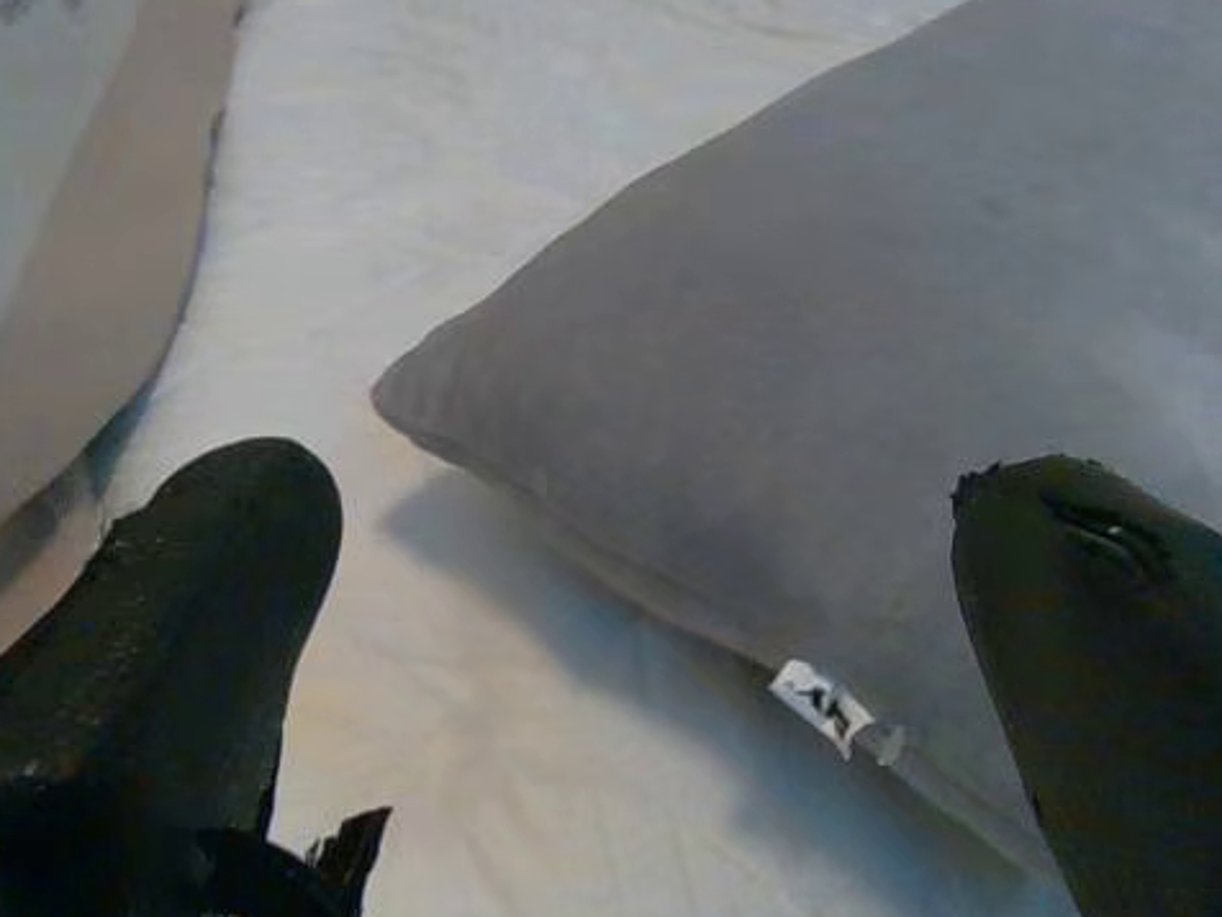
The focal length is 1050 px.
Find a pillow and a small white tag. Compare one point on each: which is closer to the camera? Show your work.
Pillow: at (1064, 222), depth ~ 27.7 cm
Small white tag: at (799, 687), depth ~ 24.1 cm
Comparison: 24.1 < 27.7
Answer: small white tag
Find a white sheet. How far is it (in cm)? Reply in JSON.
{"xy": [630, 846], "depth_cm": 28.8}
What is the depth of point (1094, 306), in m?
0.255
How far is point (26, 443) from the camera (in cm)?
35.0
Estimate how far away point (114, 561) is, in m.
0.076
